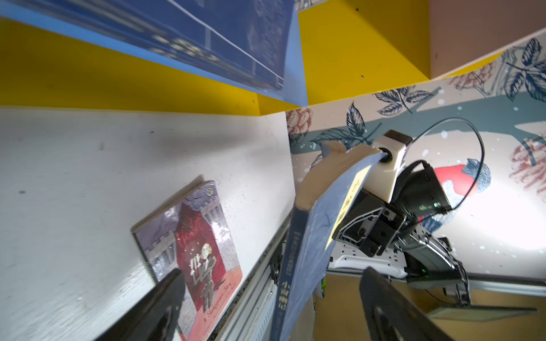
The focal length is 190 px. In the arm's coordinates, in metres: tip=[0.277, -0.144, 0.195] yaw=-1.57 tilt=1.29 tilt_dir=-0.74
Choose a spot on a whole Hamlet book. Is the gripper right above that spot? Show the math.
Whole Hamlet book: at (182, 237)
Spot straight below the gripper: (68, 261)
Gap right in the image ≈ 0.114 m
Gap up in the image ≈ 0.017 m
Image right, in the arm's axes = (cos(yaw), sin(yaw)) = (cos(-1.57), sin(-1.57)) = (0.001, -1.000)
Image up, in the arm's axes = (-sin(yaw), cos(yaw)) = (1.000, 0.001)
Move = gap right × image right + gap up × image up = 0.114 × (0.001, -1.000) + 0.017 × (1.000, 0.001) = (0.017, -0.114) m
Goal = tip + move = (0.277, -0.144) + (0.017, -0.114) = (0.294, -0.258) m
Distance to move = √(0.017² + (-0.114)²) = 0.115 m
Lined up (within 0.02 m)? 0.115 ≥ 0.02, so no
